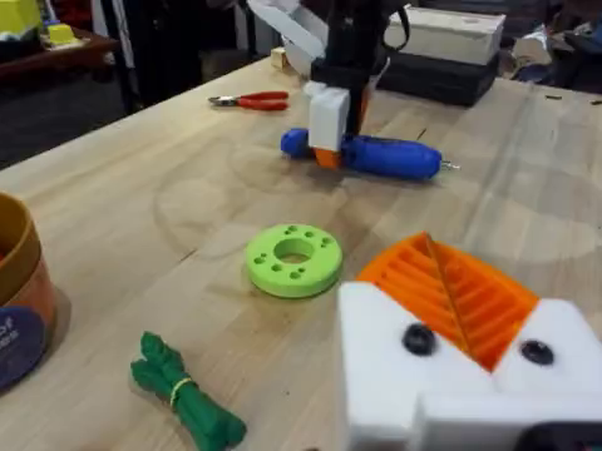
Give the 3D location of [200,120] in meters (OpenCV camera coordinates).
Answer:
(-0.157, -0.163, 0.720)

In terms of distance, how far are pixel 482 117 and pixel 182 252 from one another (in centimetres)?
54.5

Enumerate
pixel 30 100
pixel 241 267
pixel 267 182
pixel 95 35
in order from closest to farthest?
1. pixel 241 267
2. pixel 267 182
3. pixel 95 35
4. pixel 30 100

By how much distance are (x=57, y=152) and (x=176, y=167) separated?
176 mm

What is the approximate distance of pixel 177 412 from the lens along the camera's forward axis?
298mm

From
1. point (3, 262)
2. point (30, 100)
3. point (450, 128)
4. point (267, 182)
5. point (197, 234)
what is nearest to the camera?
point (3, 262)

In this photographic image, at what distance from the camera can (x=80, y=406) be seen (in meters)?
0.32

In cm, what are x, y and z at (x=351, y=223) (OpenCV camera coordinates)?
(5.6, -0.2, 49.5)

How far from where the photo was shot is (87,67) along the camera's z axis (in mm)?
3710

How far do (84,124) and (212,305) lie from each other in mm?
2970

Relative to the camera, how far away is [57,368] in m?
0.34

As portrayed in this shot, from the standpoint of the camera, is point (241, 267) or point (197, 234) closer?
point (241, 267)

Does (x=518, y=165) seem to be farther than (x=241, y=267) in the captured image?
Yes

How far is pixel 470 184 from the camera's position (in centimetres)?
56.4

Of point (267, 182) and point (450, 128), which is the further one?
point (450, 128)

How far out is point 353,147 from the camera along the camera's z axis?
22.27 inches

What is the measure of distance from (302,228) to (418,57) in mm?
524

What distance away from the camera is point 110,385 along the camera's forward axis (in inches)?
13.09

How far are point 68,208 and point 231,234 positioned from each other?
193 mm

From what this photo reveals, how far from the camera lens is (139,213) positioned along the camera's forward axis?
0.51m

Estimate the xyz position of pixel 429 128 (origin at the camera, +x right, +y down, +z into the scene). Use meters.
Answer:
(0.200, -0.150, 0.702)

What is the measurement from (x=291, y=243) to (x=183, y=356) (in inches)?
5.71

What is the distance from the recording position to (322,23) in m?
0.55
